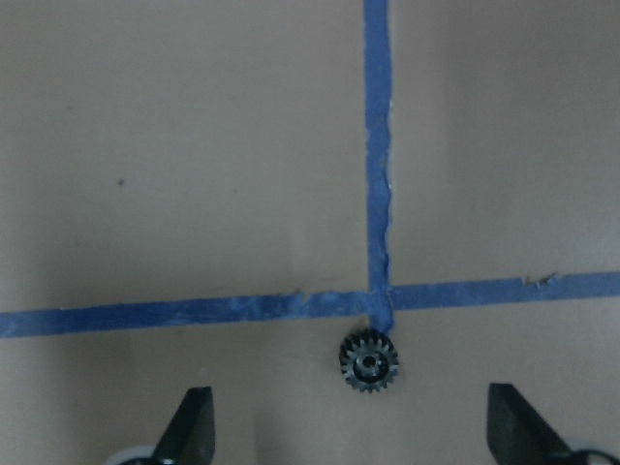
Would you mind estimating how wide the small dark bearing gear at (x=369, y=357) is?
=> 2.2 cm wide.
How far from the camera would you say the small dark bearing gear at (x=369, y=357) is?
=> Somewhere near 17.0 cm.
